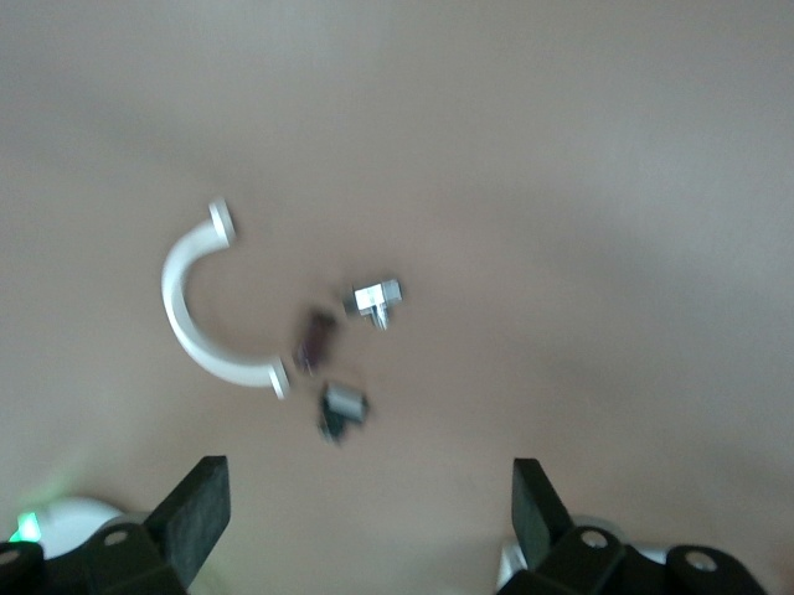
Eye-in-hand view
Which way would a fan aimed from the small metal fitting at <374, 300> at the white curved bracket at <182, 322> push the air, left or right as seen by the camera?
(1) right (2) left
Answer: 2
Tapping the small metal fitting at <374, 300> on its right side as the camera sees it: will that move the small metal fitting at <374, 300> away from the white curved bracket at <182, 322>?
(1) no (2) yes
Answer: 1
